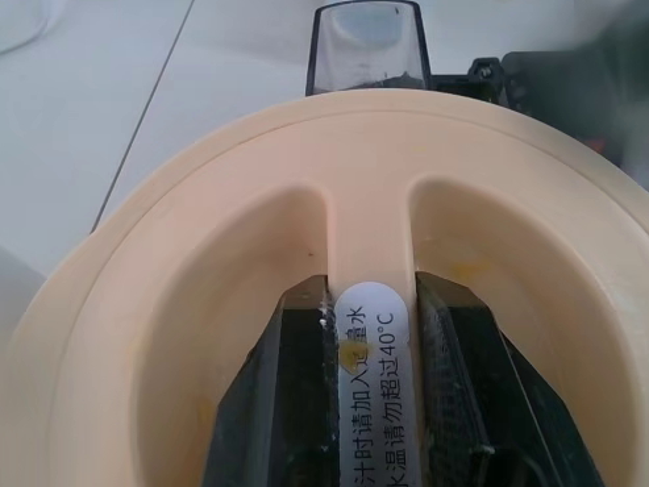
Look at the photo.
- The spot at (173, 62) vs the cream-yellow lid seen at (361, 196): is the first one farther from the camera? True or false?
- true
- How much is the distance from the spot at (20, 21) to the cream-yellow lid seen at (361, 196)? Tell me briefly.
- Somewhere around 0.413 metres.
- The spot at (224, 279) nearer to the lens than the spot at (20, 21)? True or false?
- true
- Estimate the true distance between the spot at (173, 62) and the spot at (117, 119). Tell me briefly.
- Around 0.065 metres.
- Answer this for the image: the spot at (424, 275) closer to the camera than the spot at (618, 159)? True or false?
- true
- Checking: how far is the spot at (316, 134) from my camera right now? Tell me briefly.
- Around 0.113 metres.
